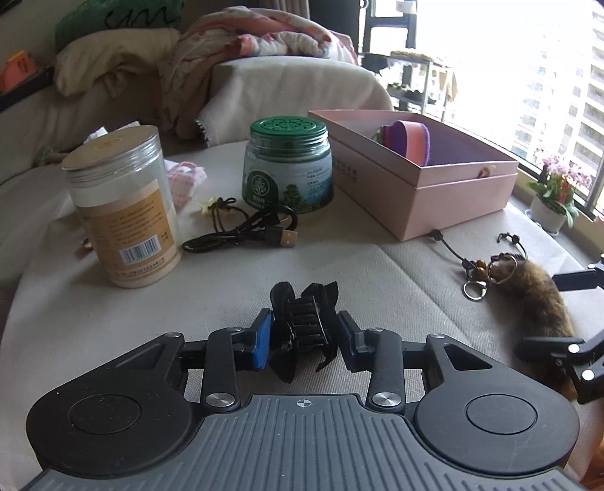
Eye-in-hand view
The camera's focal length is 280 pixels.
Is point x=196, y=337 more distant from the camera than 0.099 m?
Yes

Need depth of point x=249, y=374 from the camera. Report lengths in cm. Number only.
13.9

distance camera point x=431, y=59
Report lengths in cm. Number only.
153.2

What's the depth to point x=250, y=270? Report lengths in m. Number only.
0.201

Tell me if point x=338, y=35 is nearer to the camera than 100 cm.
Yes

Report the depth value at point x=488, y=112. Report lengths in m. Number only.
1.747

